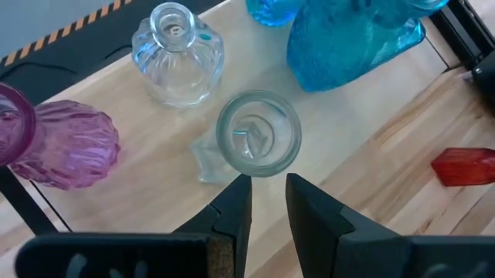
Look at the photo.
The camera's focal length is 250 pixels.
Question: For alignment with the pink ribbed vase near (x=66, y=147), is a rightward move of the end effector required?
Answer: No

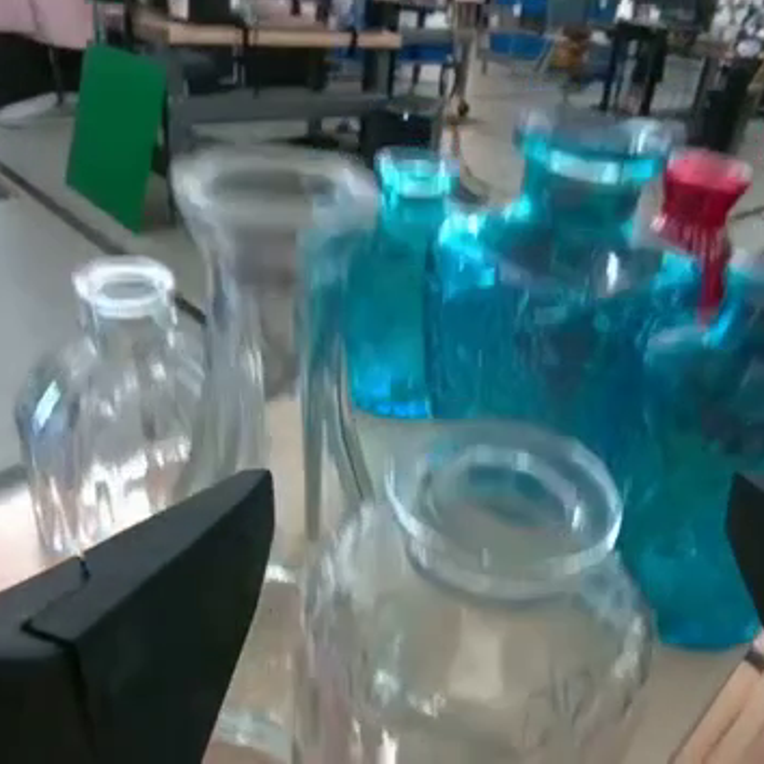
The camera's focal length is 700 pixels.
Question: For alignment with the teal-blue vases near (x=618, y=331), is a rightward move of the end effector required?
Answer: Yes

